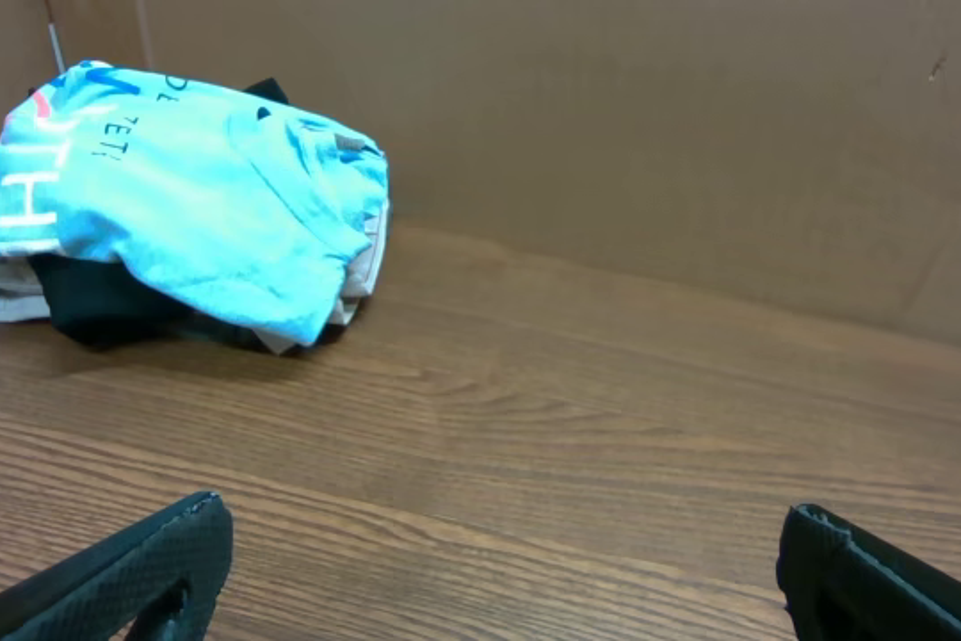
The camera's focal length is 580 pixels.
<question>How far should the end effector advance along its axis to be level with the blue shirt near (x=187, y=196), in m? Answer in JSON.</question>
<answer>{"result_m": 0.263}</answer>
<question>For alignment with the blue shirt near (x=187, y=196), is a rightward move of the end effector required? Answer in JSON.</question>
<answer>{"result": false}</answer>
